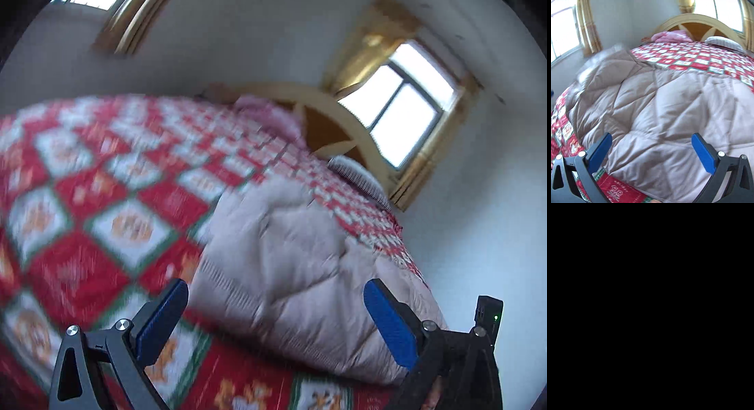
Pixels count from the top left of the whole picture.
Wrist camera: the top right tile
closest to lens, the spot at (720, 127) or the spot at (673, 61) = The spot at (720, 127).
camera-nearest of the spot at (729, 117) and the spot at (631, 168) = The spot at (631, 168).
distance camera to the spot at (645, 136) = 13 centimeters.
camera range to the spot at (621, 28) = 144 centimeters.
the spot at (655, 39) distance to camera = 123 centimeters.
